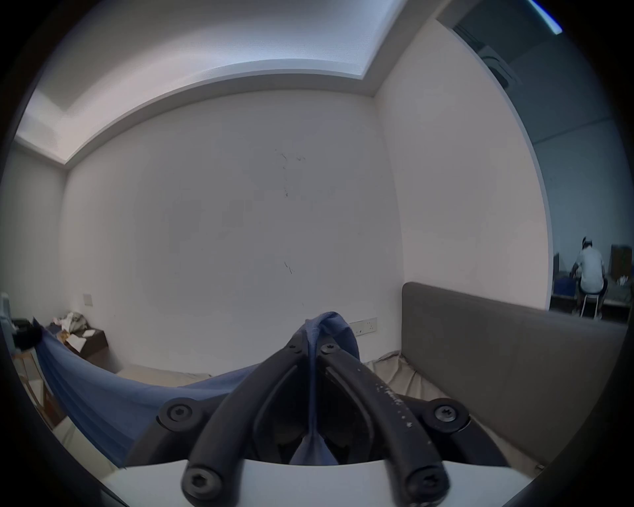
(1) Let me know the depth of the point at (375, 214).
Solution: About 103.7 centimeters.
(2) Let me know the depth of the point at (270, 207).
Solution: About 95.3 centimeters.
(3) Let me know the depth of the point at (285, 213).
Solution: About 96.4 centimeters.
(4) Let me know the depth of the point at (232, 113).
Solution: About 90.6 centimeters.
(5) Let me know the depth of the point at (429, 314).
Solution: About 76.2 centimeters.
